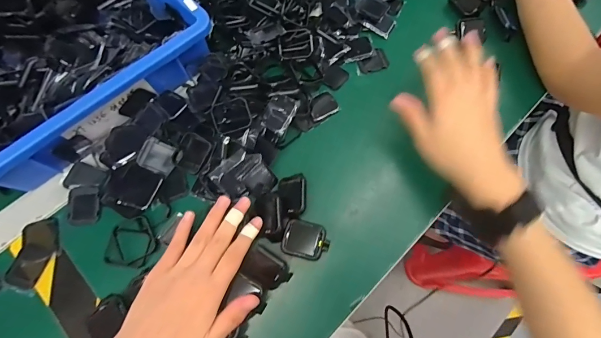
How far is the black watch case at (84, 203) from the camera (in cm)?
35.9
